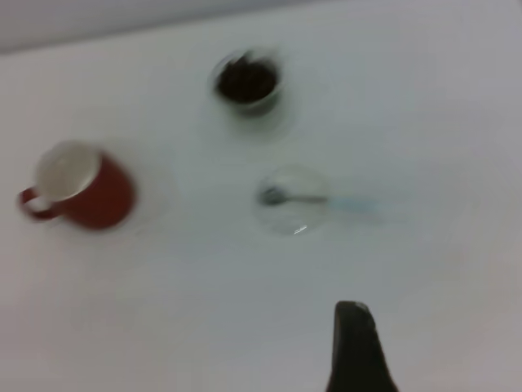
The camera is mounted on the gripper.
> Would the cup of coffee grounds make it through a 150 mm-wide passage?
yep
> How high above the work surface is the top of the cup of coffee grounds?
It reaches 78 mm.
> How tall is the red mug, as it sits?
I'd say 91 mm.
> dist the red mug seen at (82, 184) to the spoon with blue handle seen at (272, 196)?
Approximately 212 mm.
